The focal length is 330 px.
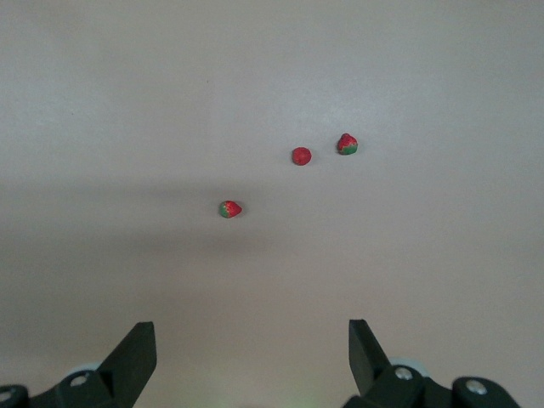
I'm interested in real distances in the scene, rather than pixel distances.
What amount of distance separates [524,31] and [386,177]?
1.050 feet

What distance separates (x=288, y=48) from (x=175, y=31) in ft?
0.63

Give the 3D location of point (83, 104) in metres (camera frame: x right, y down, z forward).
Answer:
(-0.336, -0.177, 0.576)

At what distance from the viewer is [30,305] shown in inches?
25.73

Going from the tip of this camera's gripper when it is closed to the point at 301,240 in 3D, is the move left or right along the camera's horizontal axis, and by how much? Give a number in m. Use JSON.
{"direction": "right", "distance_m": 0.062}

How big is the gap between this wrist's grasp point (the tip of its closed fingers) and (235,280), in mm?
483

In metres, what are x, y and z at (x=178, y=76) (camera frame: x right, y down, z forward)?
(-0.165, -0.221, 0.564)

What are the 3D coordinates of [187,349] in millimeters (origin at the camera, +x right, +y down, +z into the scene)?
(-177, 294, 666)

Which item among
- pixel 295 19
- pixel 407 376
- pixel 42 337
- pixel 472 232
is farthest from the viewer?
pixel 42 337

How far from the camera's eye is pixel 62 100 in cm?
57.5

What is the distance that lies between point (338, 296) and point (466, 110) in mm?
404

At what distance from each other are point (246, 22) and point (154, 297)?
0.53m

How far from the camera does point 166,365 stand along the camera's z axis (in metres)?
0.67

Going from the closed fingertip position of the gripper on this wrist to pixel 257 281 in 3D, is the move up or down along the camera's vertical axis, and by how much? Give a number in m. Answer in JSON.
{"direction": "down", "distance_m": 0.087}

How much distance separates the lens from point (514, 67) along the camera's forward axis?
54.9cm

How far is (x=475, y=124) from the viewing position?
0.57 m

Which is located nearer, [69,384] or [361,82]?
[69,384]

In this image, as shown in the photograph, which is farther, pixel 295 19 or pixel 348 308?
pixel 348 308

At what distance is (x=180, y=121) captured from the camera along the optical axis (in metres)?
0.58

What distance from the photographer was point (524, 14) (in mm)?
533

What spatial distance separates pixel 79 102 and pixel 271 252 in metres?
0.43

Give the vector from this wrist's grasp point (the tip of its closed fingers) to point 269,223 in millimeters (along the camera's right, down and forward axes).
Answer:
(1, -25, 447)

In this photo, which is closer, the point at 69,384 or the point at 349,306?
the point at 69,384

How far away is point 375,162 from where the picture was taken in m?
0.59

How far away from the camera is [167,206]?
1.997 feet

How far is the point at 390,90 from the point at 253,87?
23.5 centimetres

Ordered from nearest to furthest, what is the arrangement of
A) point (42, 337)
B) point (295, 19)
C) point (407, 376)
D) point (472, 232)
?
point (407, 376), point (295, 19), point (472, 232), point (42, 337)
